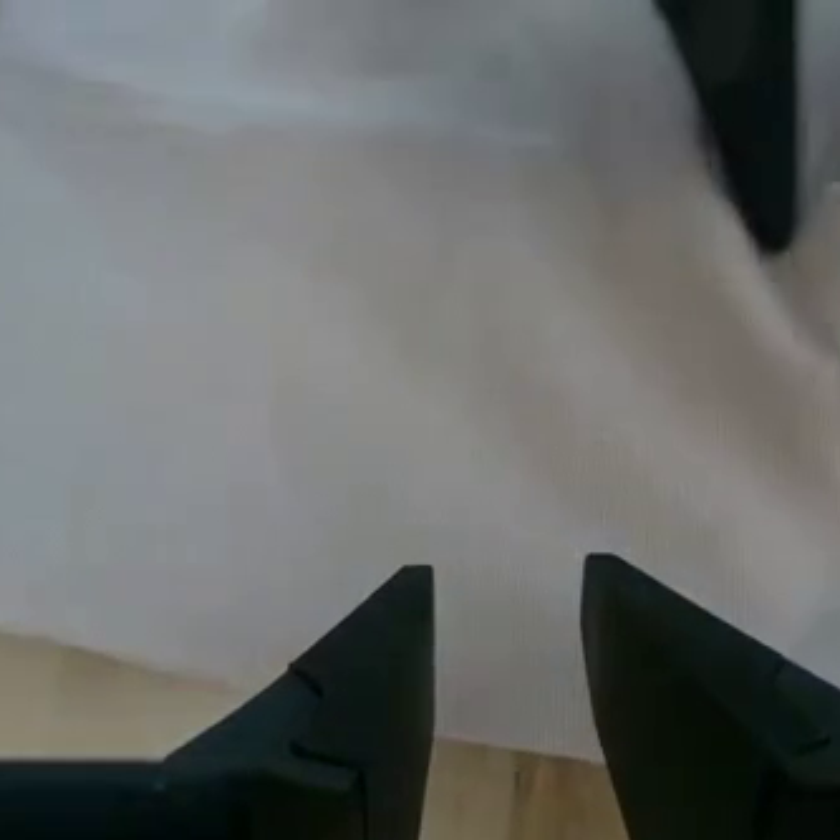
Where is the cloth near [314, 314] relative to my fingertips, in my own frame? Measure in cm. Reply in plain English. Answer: About 3.6 centimetres to the left, 2.6 centimetres up and 7.5 centimetres forward.
